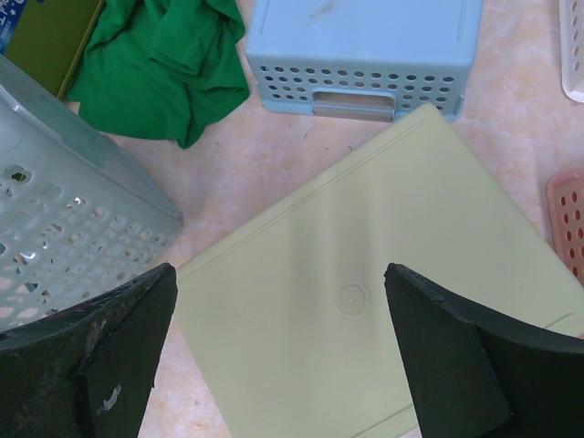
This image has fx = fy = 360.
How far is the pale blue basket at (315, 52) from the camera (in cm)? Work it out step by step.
True size ≈ 18.6 cm
Opposite edges: (248, 60), (474, 60)
Apparent size = 474 − 248 = 226 px
Distance = focal length × true size / apparent size = 360 × 18.6 / 226 = 29.6 cm
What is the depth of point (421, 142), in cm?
26.9
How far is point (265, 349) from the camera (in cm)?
27.1
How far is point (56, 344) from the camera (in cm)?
7.1
